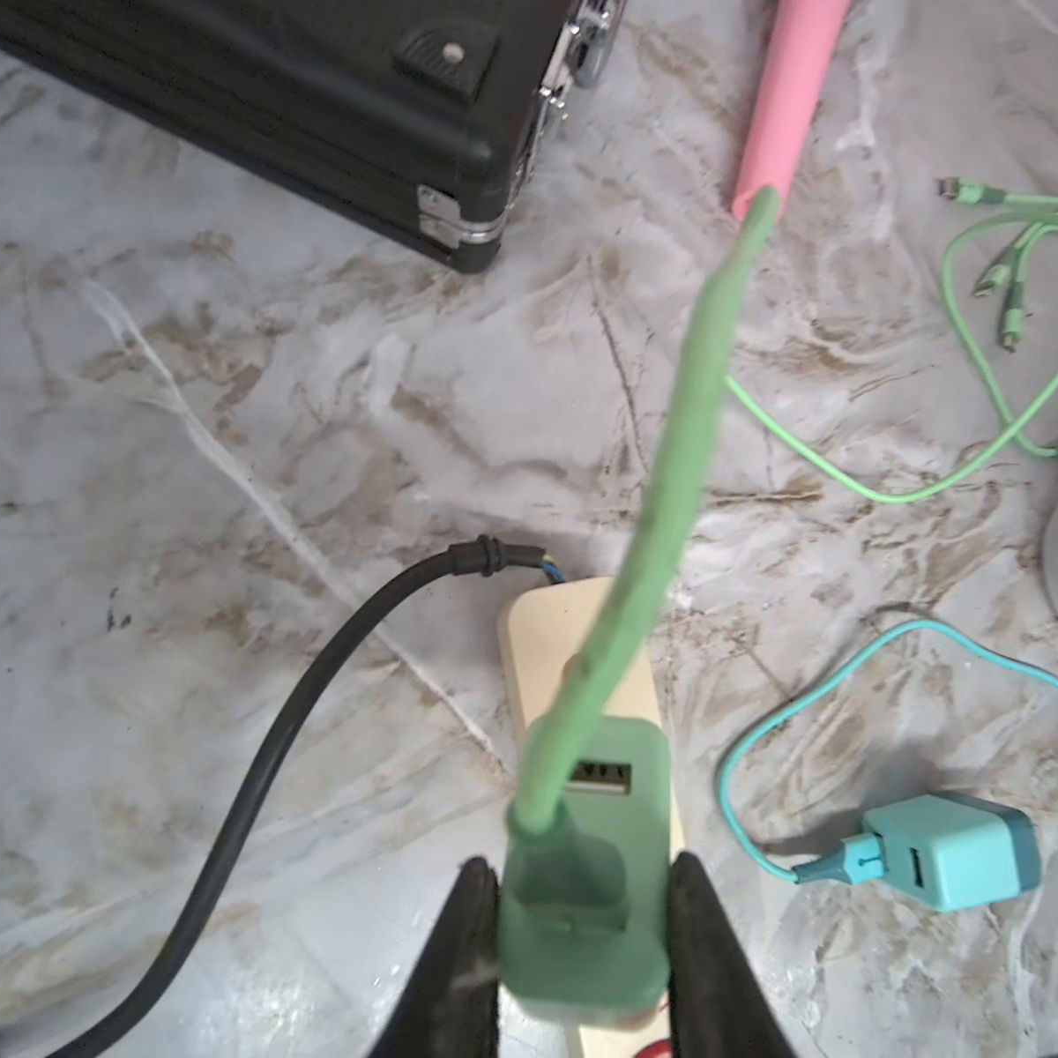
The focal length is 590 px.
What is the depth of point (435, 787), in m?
0.206
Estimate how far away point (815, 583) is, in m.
0.253
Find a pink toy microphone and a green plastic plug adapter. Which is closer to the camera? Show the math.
Pink toy microphone: at (772, 148), depth ~ 25.2 cm
Green plastic plug adapter: at (584, 953), depth ~ 6.9 cm
Depths: 6.9 < 25.2
Answer: green plastic plug adapter
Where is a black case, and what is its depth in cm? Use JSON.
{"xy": [384, 104], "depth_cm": 17.0}
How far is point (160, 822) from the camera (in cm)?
18.5
